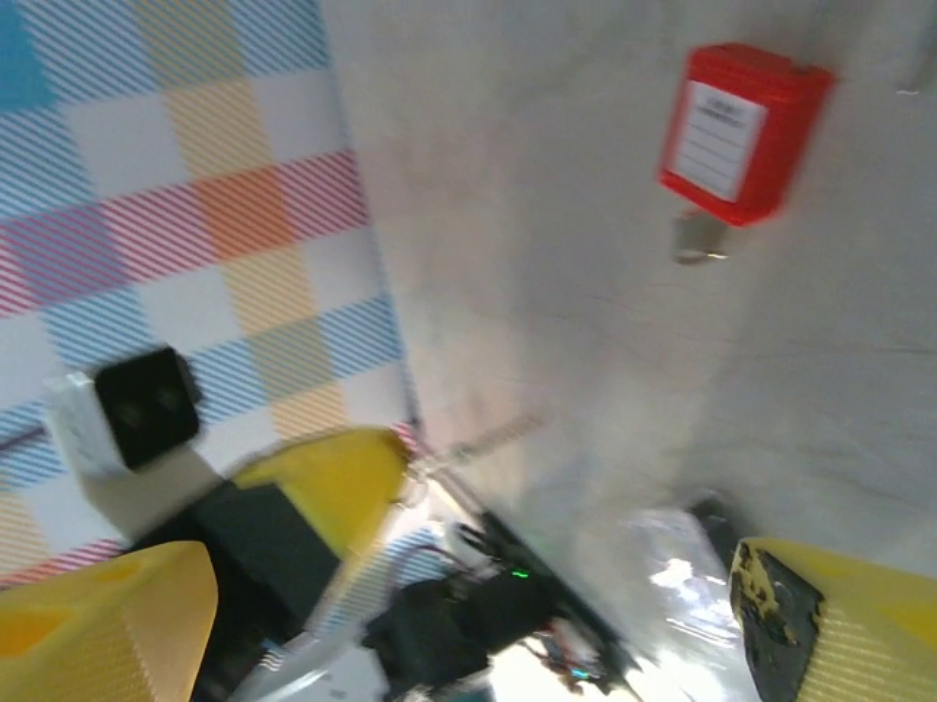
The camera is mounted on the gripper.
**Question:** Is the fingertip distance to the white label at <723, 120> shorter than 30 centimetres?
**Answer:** yes

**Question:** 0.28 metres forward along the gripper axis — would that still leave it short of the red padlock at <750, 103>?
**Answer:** no

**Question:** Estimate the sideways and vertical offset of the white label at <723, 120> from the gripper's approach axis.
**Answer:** right 7.8 centimetres, up 5.9 centimetres

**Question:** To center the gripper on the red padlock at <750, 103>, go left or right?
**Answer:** right

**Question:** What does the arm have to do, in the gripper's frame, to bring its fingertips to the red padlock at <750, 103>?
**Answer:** right 8.2 centimetres, up 6.5 centimetres, forward 11.3 centimetres

